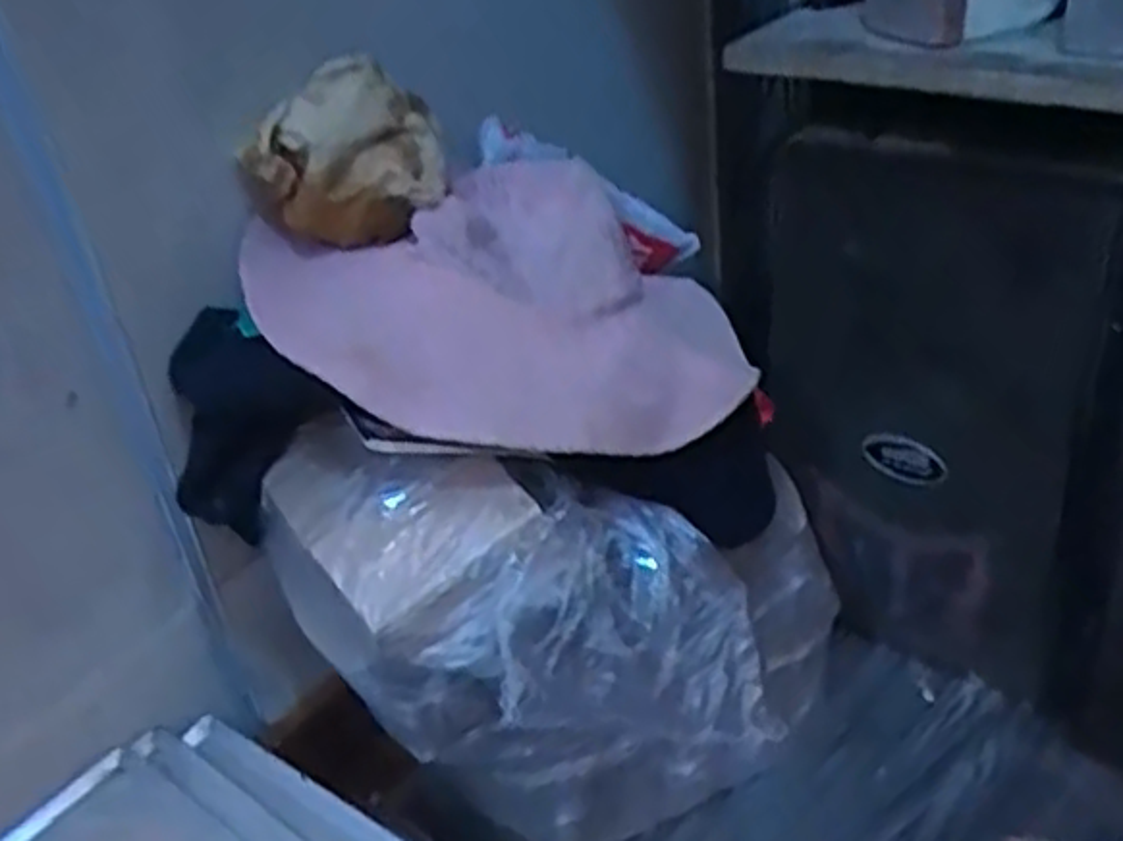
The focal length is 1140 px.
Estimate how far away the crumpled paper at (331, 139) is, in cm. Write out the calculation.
Opposite edges: (280, 227), (417, 96)
True span ≈ 11.9 cm
Apparent span = √((417 - 280)² + (227 - 96)²) = 190 px
Depth = focal length × true span / apparent span = 1140 × 11.9 / 190 = 71.4 cm
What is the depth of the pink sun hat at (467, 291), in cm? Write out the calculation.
Opposite edges: (245, 304), (719, 304)
True span ≈ 30.5 cm
Apparent span = 719 - 245 = 474 px
Depth = focal length × true span / apparent span = 1140 × 30.5 / 474 = 73.4 cm
